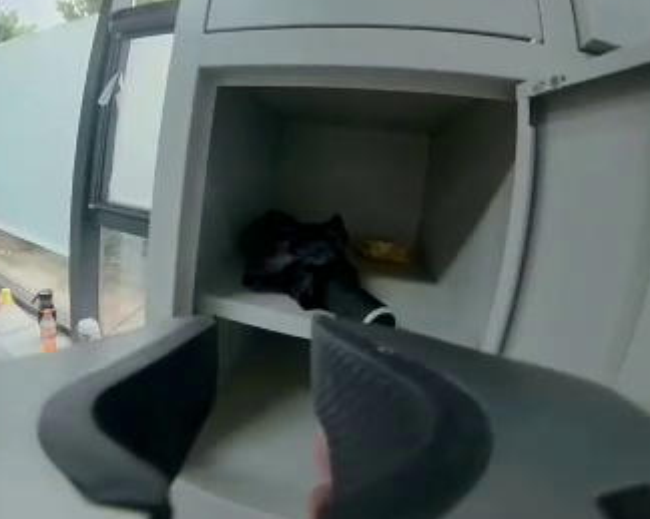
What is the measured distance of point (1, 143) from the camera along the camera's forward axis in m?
1.083

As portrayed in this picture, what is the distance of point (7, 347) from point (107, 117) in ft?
3.837

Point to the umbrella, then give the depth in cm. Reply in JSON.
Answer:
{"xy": [309, 255], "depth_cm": 29.9}

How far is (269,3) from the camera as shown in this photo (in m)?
0.172

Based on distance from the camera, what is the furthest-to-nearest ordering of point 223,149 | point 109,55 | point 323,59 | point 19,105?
point 19,105 → point 109,55 → point 223,149 → point 323,59

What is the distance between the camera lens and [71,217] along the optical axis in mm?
996

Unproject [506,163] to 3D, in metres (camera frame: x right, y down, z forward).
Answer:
(0.162, -0.075, 0.246)

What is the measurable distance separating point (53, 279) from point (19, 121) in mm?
926

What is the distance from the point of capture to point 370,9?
0.168 m

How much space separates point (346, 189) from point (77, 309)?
4.148 ft

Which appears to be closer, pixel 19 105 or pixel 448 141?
pixel 448 141

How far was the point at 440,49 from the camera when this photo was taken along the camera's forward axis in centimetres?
17.1

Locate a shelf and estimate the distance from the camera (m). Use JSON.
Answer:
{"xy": [245, 311], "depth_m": 0.291}

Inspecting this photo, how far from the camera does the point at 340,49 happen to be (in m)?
0.178

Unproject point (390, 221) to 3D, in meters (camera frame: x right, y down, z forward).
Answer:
(0.130, -0.072, 0.607)

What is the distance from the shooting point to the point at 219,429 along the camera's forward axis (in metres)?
0.388

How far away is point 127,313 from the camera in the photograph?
4.007 ft

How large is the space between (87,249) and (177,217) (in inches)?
47.84

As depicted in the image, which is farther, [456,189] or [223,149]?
[456,189]
